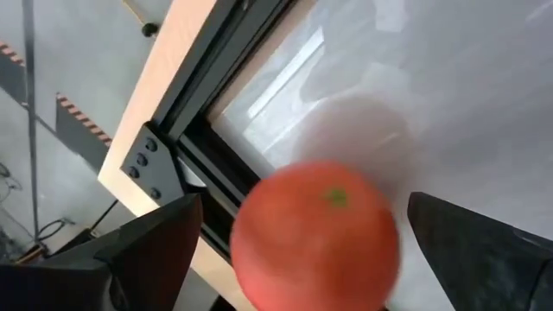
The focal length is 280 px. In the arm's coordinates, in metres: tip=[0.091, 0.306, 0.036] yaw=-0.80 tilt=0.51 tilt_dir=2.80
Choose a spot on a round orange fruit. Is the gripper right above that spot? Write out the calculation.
Round orange fruit: at (315, 233)
Where the gripper would land: (305, 207)
Error right in the image ~ 0.008 m
Error up in the image ~ 0.002 m
Image right, in the arm's axes = (cos(yaw), sin(yaw)) = (cos(-0.80), sin(-0.80)) = (0.697, -0.717)
Image up, in the arm's axes = (-sin(yaw), cos(yaw)) = (0.717, 0.697)
Move = error right * image right + error up * image up = 0.008 * (0.697, -0.717) + 0.002 * (0.717, 0.697) = (0.007, -0.004) m
Goal = tip + move = (0.091, 0.306) + (0.007, -0.004) = (0.098, 0.302) m
Length of the move = sqrt(0.007**2 + (-0.004)**2) = 0.008 m
Lined up (within 0.02 m)? 0.008 < 0.02, so yes
